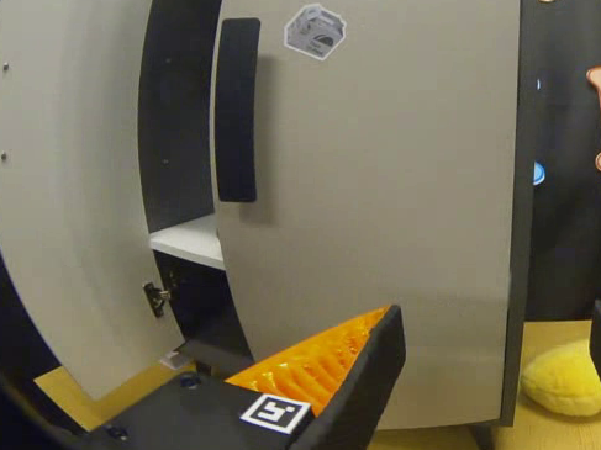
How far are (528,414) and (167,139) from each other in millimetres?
709

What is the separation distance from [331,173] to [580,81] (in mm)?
830

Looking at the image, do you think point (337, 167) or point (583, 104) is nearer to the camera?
point (337, 167)

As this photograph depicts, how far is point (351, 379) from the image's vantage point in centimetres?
10.9

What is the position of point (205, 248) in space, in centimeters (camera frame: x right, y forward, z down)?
(-13.6, 54.0, 4.0)

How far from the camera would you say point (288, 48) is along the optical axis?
0.259 meters

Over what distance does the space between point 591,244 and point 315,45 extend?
88.5 centimetres

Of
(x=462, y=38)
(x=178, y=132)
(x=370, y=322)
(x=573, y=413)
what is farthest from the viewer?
(x=178, y=132)

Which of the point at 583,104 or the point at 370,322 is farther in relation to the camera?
the point at 583,104

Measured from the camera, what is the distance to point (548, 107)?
2.445 feet

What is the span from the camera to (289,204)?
0.289 metres

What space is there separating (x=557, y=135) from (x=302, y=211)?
2.560 feet

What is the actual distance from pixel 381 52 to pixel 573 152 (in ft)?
2.500

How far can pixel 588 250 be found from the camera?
0.772 m

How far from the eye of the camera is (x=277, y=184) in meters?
0.286

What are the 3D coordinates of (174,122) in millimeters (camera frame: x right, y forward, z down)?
(-217, 598, -162)

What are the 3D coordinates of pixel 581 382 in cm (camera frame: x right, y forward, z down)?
(35.3, 42.3, 28.7)

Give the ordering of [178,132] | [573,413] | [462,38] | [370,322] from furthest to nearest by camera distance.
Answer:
[178,132]
[573,413]
[462,38]
[370,322]

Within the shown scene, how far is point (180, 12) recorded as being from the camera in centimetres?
53.5

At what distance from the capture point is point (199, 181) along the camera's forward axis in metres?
0.673

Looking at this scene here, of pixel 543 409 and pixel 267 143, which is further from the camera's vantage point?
pixel 543 409

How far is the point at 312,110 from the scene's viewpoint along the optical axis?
26.8cm

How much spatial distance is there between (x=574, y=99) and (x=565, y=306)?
0.623 m
